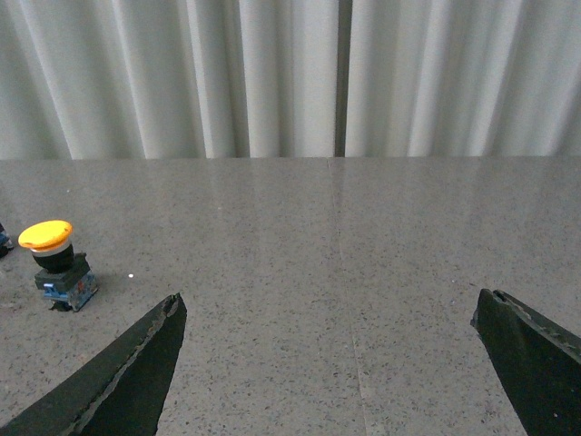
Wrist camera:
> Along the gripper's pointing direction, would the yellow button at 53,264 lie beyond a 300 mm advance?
Nope
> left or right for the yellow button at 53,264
left
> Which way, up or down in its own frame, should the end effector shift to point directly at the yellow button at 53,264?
Down
